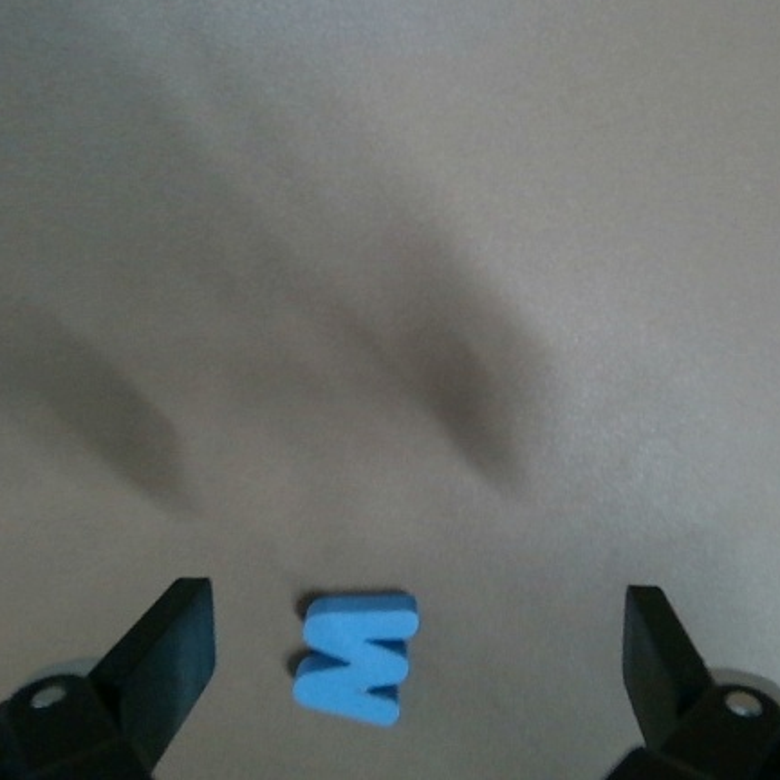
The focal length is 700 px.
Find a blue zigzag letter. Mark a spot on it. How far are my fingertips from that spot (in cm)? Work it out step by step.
Where the fingertips would meet: at (420, 619), depth ≈ 16.4 cm
Blue zigzag letter: at (352, 676), depth ≈ 19.5 cm
Forward = object depth - fingertip depth = 19.5 - 16.4 = 3.1 cm
Right of the fingertips ≈ -2.1 cm
Down from the fingertips ≈ 2.8 cm
Total distance = √(forward² + right² + down²) = √(3.1² + (-2.1)² + 2.8²) = 4.7 cm
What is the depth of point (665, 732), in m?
0.115
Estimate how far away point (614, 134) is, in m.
0.175
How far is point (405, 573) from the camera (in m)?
0.198
